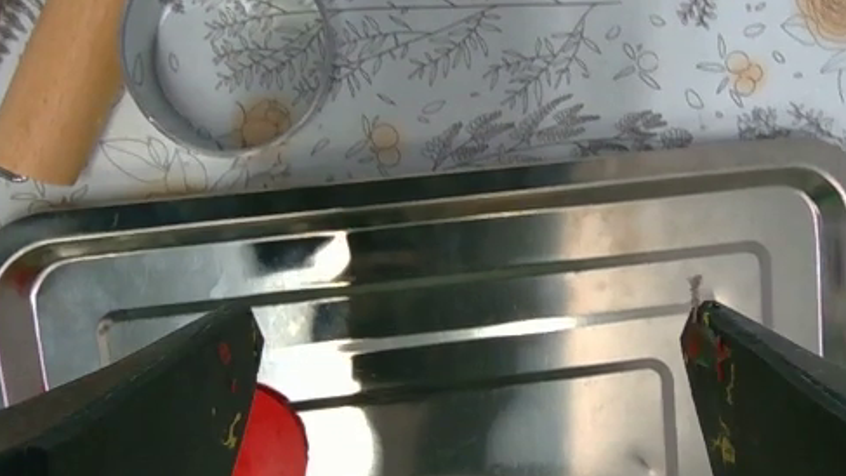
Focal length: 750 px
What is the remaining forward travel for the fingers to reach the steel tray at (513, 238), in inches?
Estimated 4.1 in.
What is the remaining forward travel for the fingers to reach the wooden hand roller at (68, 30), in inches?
Estimated 4.9 in.
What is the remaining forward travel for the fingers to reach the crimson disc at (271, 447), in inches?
Estimated 1.5 in.
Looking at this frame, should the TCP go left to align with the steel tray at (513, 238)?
No.
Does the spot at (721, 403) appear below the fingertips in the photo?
Yes.
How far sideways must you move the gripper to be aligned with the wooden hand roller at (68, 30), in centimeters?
Probably 13.2 cm left.
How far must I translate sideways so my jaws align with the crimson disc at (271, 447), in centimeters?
Close to 7.7 cm left.
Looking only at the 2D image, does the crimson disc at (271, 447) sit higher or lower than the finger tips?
The crimson disc at (271, 447) is lower in the 2D image.
